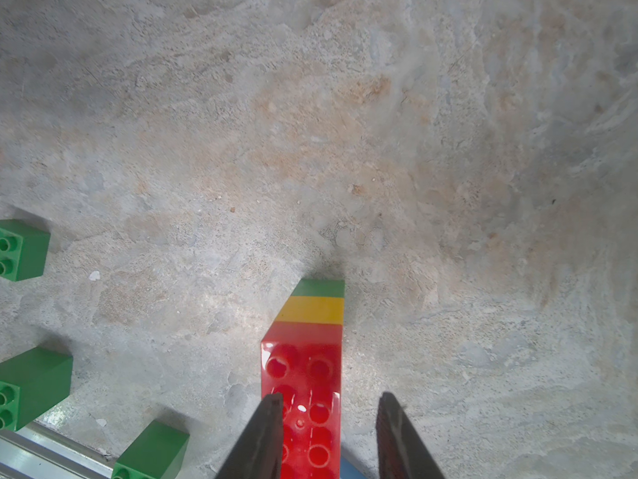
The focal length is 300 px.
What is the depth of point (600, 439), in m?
0.21
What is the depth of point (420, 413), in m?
0.21
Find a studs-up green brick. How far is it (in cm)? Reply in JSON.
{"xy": [18, 389], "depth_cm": 19.9}
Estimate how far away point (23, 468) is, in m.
0.25
